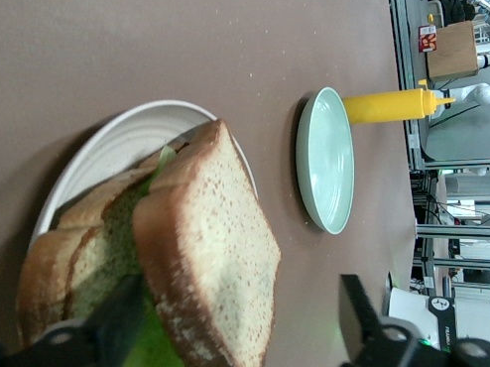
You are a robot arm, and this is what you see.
Q: left or right of the gripper, the plate at <325, 169>?
A: Right
Q: In the image from the wrist camera, what shift lines the gripper up on the bread slice at <208, 253>? Report lengths in m.
A: 0.015 meters to the left and 0.011 meters up
Q: What advance is still needed to bring the fingertips level with the bread slice at <208, 253>? Report lengths in m.
A: Approximately 0.009 meters
